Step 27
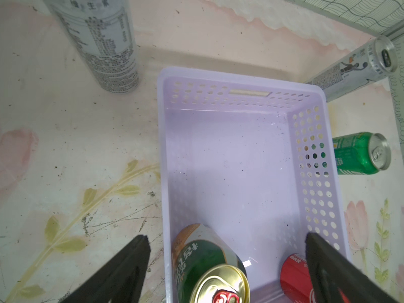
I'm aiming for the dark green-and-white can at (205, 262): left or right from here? left
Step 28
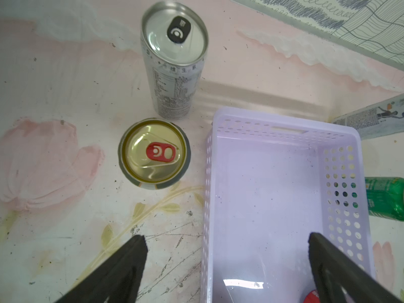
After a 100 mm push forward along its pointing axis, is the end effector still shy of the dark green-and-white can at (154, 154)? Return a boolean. false
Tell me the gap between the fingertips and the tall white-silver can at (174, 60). 132 mm
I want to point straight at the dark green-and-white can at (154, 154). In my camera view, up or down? up
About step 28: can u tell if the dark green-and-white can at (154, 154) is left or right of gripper left
